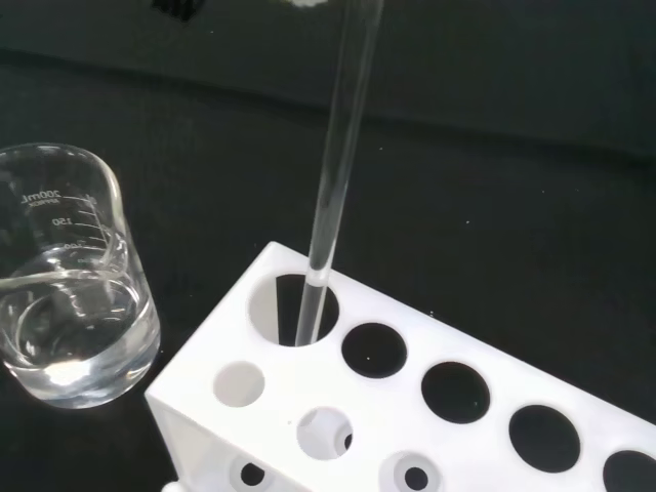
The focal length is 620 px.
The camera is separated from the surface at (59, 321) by 26.3 cm.
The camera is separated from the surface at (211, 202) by 35.5 cm.
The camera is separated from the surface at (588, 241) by 35.0 cm.
